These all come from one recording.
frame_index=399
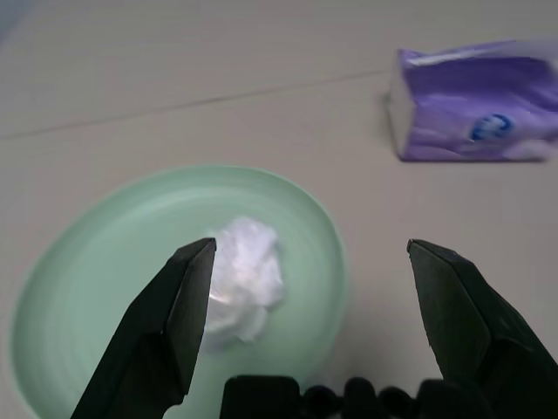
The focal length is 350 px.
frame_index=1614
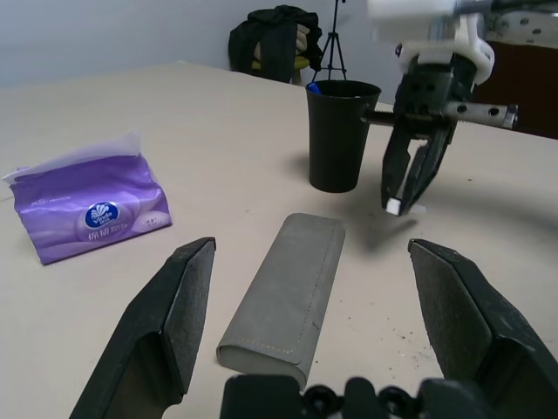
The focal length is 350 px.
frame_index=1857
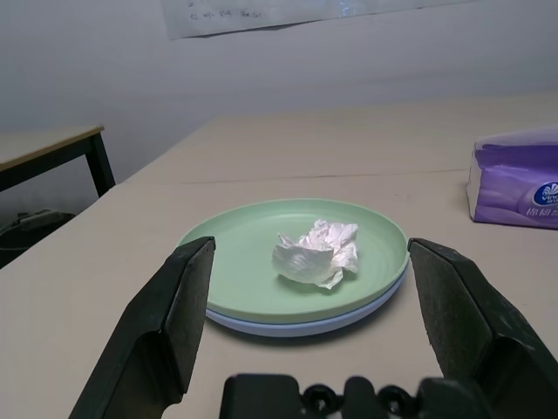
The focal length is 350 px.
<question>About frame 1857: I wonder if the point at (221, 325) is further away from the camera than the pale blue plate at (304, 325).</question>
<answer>Yes.</answer>
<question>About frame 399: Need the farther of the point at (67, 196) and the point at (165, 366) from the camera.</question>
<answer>point at (67, 196)</answer>
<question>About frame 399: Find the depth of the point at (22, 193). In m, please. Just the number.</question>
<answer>0.301</answer>
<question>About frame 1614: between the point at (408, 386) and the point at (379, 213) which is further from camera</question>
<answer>point at (379, 213)</answer>
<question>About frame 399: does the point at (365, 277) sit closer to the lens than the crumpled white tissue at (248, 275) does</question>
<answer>No.</answer>
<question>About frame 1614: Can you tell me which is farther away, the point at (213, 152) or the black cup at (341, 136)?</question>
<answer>point at (213, 152)</answer>
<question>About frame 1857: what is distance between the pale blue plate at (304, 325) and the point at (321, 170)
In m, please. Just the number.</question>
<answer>0.343</answer>
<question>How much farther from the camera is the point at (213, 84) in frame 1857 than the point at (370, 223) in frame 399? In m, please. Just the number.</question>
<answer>1.151</answer>
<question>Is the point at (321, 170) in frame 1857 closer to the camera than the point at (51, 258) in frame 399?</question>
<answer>No.</answer>
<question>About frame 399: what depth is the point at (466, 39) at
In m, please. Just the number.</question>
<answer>0.431</answer>
